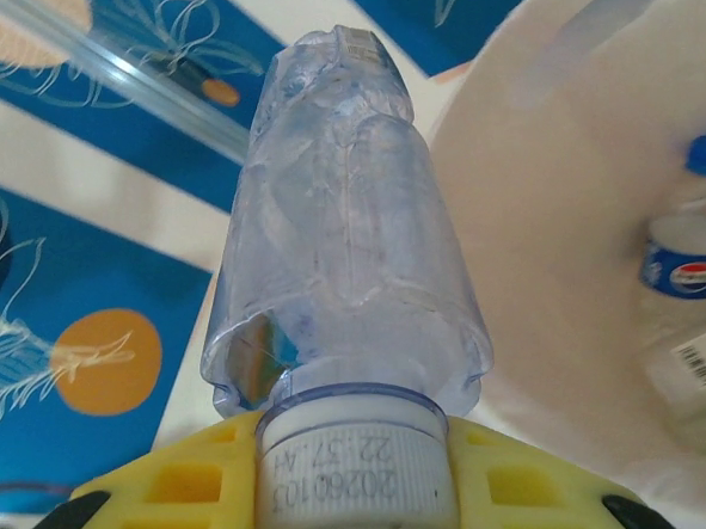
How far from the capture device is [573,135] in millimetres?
303

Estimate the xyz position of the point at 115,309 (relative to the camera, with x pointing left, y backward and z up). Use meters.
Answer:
(0.366, -0.715, -0.070)

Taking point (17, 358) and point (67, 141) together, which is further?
point (67, 141)

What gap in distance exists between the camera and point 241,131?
83.0 cm

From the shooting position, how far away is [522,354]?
27.7cm

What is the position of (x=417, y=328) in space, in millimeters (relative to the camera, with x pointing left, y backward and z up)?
(-12, -87, -12)

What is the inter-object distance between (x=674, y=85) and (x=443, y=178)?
0.160 metres

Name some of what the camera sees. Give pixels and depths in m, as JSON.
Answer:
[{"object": "blue label", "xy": [688, 275], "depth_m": 0.336}]

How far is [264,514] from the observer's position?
0.211 feet

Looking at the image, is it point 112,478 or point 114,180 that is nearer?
point 112,478

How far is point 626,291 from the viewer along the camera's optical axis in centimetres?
38.6

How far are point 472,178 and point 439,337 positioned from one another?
203 millimetres

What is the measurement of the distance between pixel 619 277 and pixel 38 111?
748 mm

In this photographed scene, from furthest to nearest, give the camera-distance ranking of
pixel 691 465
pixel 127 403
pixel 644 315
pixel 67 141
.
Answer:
1. pixel 127 403
2. pixel 67 141
3. pixel 644 315
4. pixel 691 465

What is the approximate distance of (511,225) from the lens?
0.982 ft

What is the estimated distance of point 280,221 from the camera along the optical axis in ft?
0.318

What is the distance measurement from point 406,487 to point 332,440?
1.2 cm

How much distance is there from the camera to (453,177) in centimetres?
26.7
